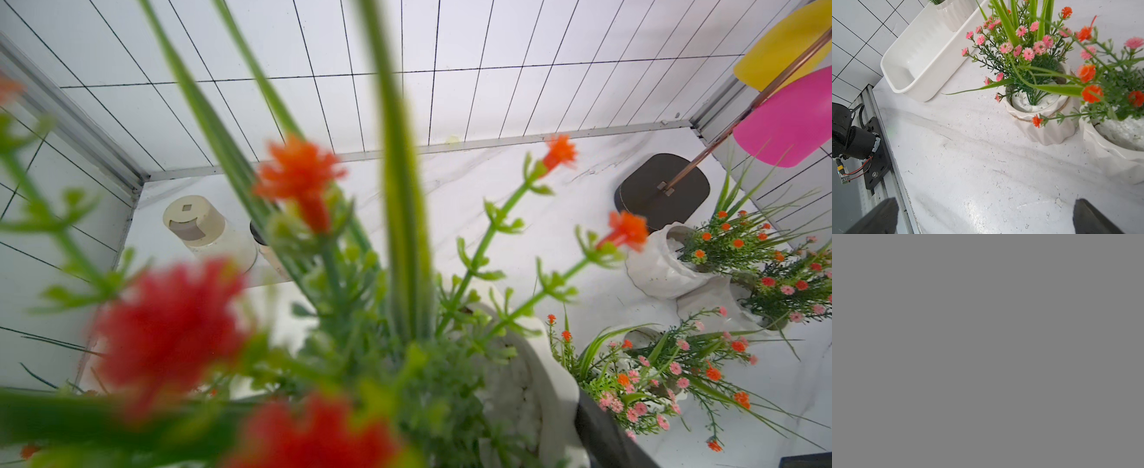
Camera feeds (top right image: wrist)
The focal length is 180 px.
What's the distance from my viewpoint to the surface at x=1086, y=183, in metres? The depth is 0.22 metres.
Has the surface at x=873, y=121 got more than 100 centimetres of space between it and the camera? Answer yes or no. No.
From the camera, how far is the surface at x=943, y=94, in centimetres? The depth is 42 centimetres.
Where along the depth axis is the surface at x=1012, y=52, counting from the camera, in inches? It's about 6 inches away.
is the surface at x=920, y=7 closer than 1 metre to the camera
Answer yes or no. Yes.
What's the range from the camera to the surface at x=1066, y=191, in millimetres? The camera is 224 millimetres from the surface at x=1066, y=191.
